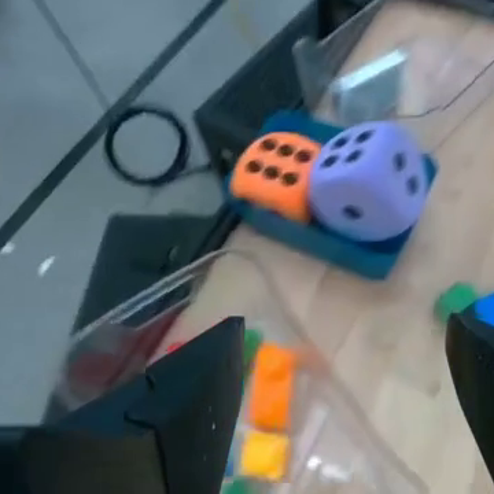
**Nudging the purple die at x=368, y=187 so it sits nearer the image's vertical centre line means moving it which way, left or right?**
Left.

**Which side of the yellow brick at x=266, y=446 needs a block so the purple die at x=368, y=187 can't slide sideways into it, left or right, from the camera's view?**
Right.

